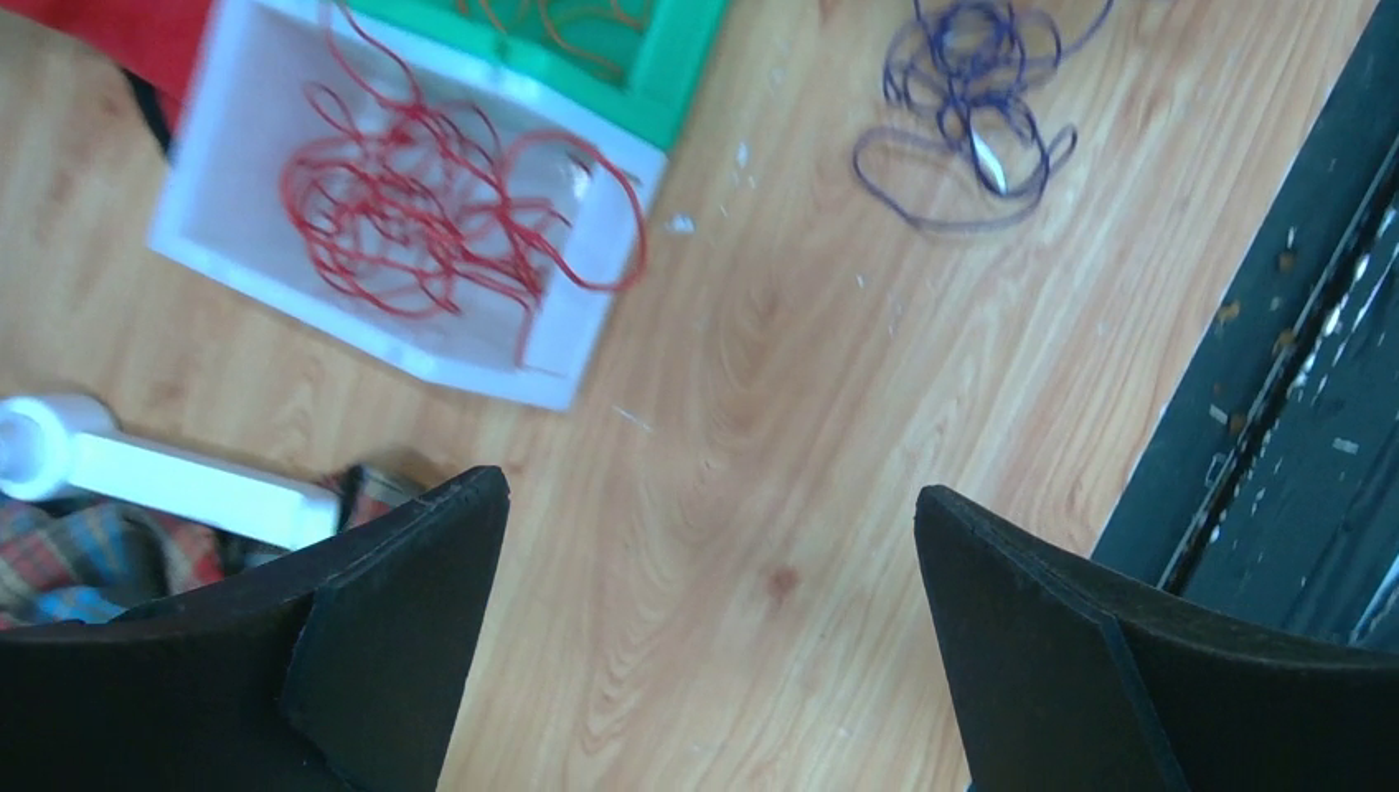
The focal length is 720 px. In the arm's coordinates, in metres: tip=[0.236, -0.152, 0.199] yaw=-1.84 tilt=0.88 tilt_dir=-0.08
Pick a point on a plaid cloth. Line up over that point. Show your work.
Plaid cloth: at (99, 553)
Going straight down, the gripper lands at: (800, 438)
Gap right in the image ≈ -0.340 m
Gap up in the image ≈ -0.065 m
Image right, in the arm's axes = (cos(yaw), sin(yaw)) = (cos(-1.84), sin(-1.84)) = (-0.266, -0.964)
Image up, in the arm's axes = (-sin(yaw), cos(yaw)) = (0.964, -0.266)
Move = gap right * image right + gap up * image up = -0.340 * (-0.266, -0.964) + (-0.065) * (0.964, -0.266) = (0.028, 0.345) m
Goal = tip + move = (0.236, -0.152) + (0.028, 0.345) = (0.264, 0.193) m
Distance to move = sqrt(0.028^2 + 0.345^2) = 0.346 m
Lined up before the move (within 0.02 m)? 0.346 >= 0.02, so no
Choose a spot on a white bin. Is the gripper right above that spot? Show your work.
White bin: at (220, 230)
Going straight down, the gripper lands at: (800, 438)
Gap right in the image ≈ -0.241 m
Gap up in the image ≈ 0.086 m
Image right, in the arm's axes = (cos(yaw), sin(yaw)) = (cos(-1.84), sin(-1.84)) = (-0.266, -0.964)
Image up, in the arm's axes = (-sin(yaw), cos(yaw)) = (0.964, -0.266)
Move = gap right * image right + gap up * image up = -0.241 * (-0.266, -0.964) + 0.086 * (0.964, -0.266) = (0.147, 0.209) m
Goal = tip + move = (0.236, -0.152) + (0.147, 0.209) = (0.383, 0.057) m
Distance to move = sqrt(0.147^2 + 0.209^2) = 0.256 m
Lined up (within 0.02 m)? 0.256 >= 0.02, so no
